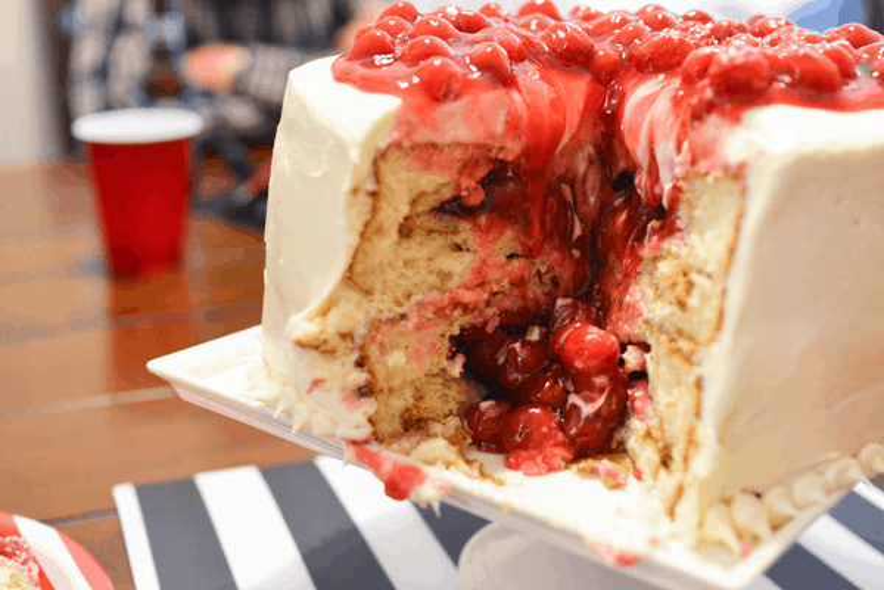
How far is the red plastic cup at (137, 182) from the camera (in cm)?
90.6
